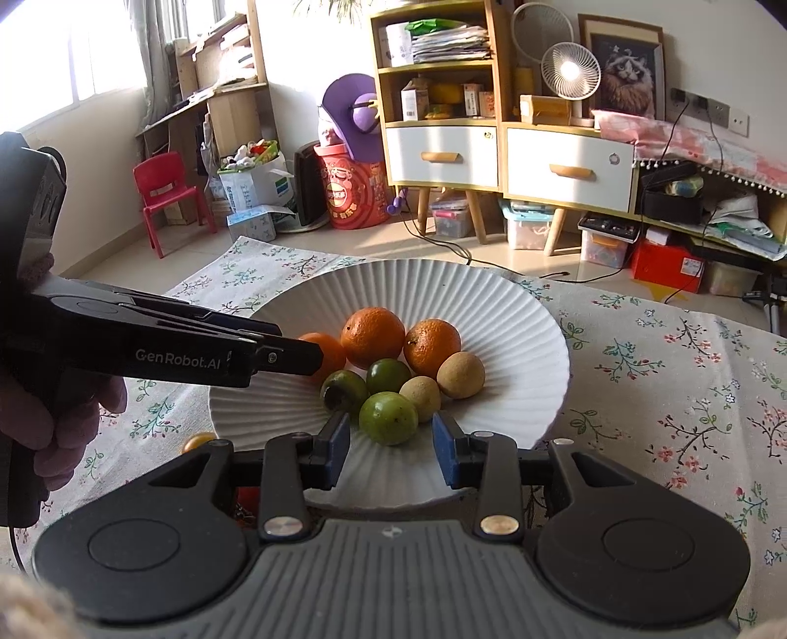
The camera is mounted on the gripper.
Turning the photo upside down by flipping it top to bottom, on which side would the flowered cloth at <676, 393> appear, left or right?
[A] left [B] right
[B] right
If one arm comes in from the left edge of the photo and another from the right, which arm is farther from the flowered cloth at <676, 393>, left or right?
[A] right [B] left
[B] left
